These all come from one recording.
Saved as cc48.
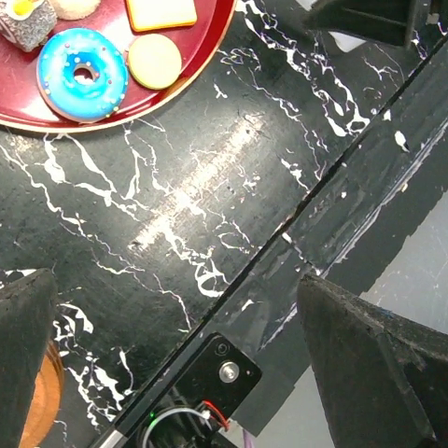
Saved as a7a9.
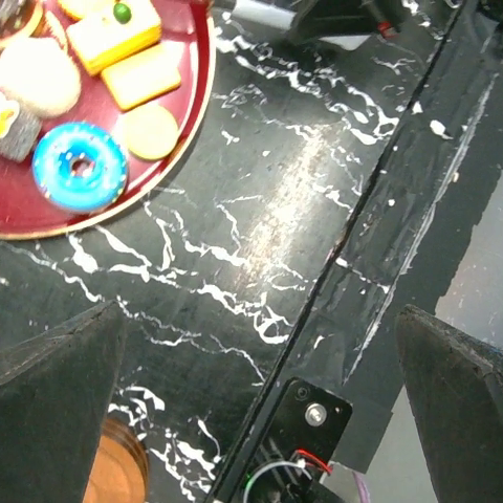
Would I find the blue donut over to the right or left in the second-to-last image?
left
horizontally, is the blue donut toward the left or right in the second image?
left
